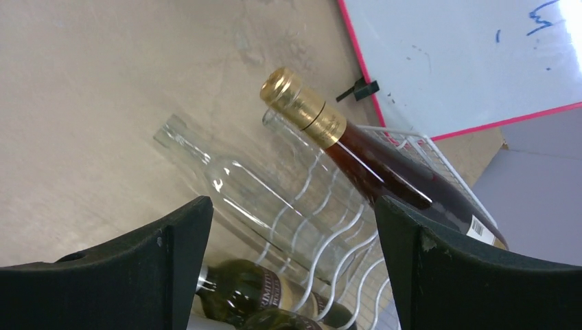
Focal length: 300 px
Seen from the camera, does reaching the wine bottle located at (241, 289) from its right put the hand between the amber Montalvo Wilmot bottle located at (381, 171) and the wine bottle located at (241, 289)?
Yes

If the amber Montalvo Wilmot bottle located at (381, 171) and the wine bottle located at (241, 289) traded places in a tray, with the amber Montalvo Wilmot bottle located at (381, 171) moving to where the wine bottle located at (241, 289) is, which way in the image would the amber Montalvo Wilmot bottle located at (381, 171) move, right or left?
Left

Scrolling through this picture from its upper end, which of the gold foil cap located at (294, 100) or the amber Montalvo Wilmot bottle located at (381, 171) do you come across first?
The gold foil cap

Rejecting the object shown lower in the frame, which of the wine bottle located at (241, 289) or the amber Montalvo Wilmot bottle located at (381, 171) would be chosen?
The amber Montalvo Wilmot bottle

